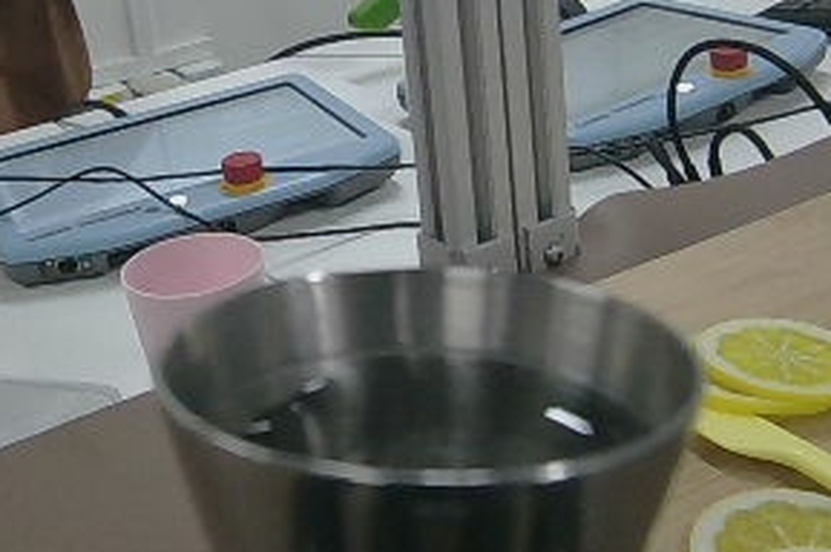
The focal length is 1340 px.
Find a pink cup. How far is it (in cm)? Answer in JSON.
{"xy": [191, 271], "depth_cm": 72.0}
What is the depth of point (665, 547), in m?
0.384
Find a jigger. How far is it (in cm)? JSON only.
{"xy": [389, 386], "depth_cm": 13.2}
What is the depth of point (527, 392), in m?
0.130
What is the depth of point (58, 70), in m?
1.553
